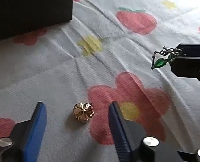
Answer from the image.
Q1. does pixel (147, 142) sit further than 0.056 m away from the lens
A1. Yep.

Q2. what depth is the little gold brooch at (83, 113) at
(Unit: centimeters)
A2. 12.8

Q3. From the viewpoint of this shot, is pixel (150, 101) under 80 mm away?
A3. Nope.

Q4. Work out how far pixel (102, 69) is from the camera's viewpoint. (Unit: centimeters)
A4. 15.6

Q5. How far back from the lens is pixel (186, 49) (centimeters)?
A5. 14.5

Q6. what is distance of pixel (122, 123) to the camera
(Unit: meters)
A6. 0.096

